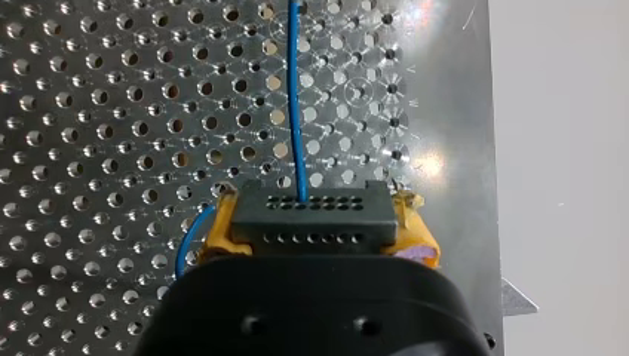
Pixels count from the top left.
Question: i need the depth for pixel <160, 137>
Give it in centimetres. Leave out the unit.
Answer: 27.4

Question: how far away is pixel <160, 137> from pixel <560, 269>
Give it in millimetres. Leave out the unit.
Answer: 280

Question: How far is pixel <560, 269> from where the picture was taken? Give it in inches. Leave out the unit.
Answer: 12.2

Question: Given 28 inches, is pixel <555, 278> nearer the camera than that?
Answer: yes

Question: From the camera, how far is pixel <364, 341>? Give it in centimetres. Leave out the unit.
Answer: 7.1

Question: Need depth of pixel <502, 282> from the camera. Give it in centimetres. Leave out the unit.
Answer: 31.6

